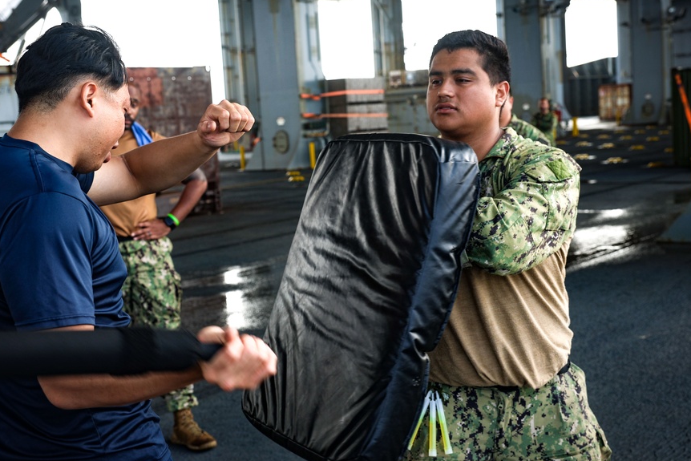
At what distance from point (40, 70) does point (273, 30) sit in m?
21.9

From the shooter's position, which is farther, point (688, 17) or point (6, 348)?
point (688, 17)

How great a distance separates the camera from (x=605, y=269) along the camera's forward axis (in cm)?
873

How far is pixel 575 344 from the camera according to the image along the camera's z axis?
240 inches

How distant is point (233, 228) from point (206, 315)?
5.66 m

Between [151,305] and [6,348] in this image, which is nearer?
[6,348]

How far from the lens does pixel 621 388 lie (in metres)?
5.21

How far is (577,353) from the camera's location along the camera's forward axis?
5885 millimetres

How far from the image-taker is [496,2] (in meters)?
43.3

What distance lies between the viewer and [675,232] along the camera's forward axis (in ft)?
33.0

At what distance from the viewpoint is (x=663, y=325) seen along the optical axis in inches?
256

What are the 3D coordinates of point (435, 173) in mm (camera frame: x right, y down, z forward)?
(214, -135, 1959)

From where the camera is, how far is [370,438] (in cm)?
191

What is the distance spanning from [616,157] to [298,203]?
423 inches

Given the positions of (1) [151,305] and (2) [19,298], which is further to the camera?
(1) [151,305]

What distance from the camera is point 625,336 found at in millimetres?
6275

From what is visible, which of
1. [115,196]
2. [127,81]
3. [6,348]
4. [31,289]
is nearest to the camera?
[6,348]

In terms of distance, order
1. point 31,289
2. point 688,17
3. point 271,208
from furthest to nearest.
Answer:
point 688,17
point 271,208
point 31,289

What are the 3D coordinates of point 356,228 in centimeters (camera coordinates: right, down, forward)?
(3, -1, 205)

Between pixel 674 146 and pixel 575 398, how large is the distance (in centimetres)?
1828

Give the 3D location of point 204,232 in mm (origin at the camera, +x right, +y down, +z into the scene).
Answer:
(-2255, 26, 13090)

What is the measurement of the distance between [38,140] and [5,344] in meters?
0.93

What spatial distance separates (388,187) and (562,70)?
44.1 m
